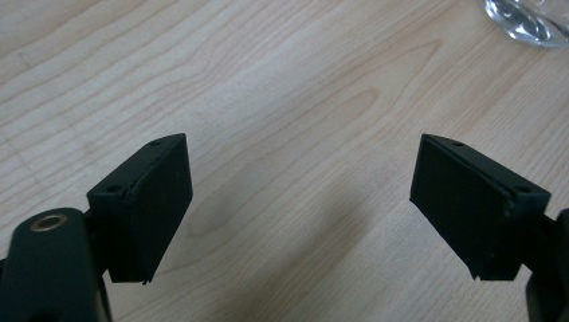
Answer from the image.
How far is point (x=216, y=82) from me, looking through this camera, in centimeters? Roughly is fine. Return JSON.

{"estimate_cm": 14}

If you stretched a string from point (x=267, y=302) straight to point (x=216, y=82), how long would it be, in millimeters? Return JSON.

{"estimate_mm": 99}

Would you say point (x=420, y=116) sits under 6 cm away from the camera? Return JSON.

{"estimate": false}

